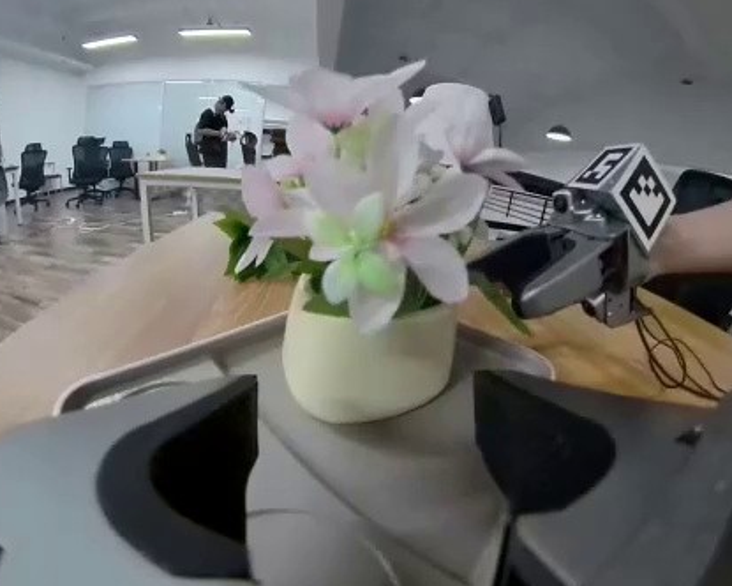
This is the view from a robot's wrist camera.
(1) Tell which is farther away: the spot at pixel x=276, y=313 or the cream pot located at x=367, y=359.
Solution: The spot at pixel x=276, y=313 is the more distant one.
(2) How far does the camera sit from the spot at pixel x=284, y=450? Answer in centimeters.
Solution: Estimated at 16.5 cm.
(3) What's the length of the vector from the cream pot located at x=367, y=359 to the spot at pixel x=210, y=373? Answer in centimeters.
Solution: I'd say 14.2 cm.
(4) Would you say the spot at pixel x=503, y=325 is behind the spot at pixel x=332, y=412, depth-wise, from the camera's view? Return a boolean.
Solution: True
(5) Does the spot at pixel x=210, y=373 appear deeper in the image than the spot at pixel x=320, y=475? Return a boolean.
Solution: True
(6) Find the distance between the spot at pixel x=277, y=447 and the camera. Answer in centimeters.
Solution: Around 16.6 cm.
